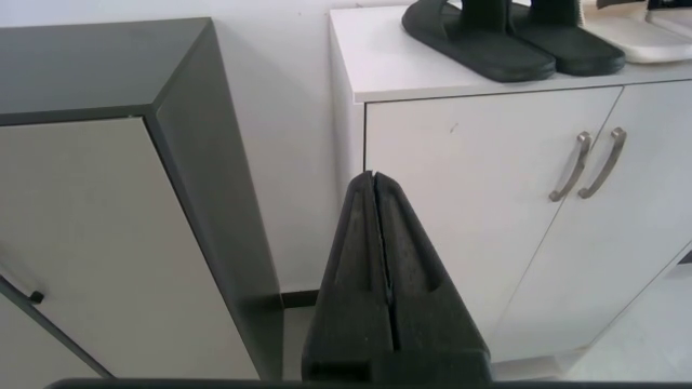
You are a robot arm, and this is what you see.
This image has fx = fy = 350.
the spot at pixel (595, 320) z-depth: 30.2 inches
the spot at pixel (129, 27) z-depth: 19.4 inches
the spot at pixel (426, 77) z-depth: 13.7 inches
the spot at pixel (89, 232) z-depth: 16.6 inches
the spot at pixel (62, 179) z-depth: 14.3 inches
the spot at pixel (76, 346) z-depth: 24.0 inches
